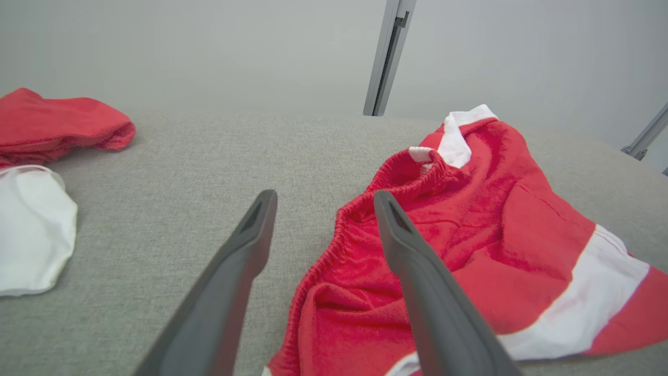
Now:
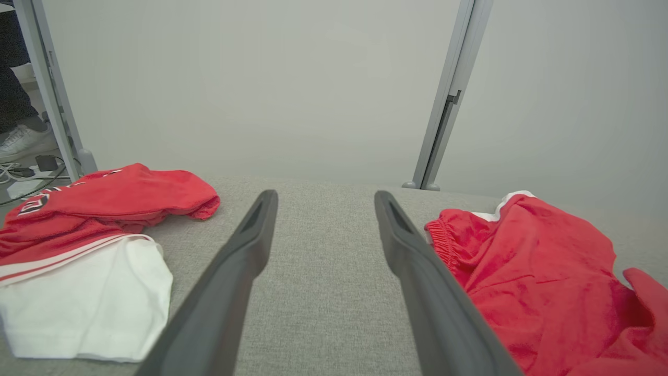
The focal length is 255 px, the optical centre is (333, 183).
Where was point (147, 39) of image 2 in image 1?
out of view
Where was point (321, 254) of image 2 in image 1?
[255, 174]
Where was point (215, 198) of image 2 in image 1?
[128, 125]
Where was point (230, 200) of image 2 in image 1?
[152, 130]
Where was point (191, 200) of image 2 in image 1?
[97, 128]
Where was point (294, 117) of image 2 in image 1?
[229, 45]
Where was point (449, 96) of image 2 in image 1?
[397, 18]
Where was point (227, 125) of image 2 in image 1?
[151, 58]
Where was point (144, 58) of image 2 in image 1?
out of view
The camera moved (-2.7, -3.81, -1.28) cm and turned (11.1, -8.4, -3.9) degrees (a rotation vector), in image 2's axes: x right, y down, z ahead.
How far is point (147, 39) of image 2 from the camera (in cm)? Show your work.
Match in image 1: out of view, so can't triangulate
Estimated depth ≈ 57.7 cm
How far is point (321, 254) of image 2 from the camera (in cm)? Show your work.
Match in image 1: (255, 174)
Lens distortion: small
With the camera's turn undone = (255, 174) rotated by (-11.1, 8.4, 3.9) degrees = (293, 219)
Parallax in y = 219 - 254 = -35 px
Pixels from centre = 219 - 183 = 36 px
Depth = (focal length * move down - pixels from centre * move ahead) / parallax = (255 * (-3.81) - 36 * (-1.28)) / (-35) = (-971.55 - (-46.08)) / (-35) = -925.47 / (-35) = 26.4 cm
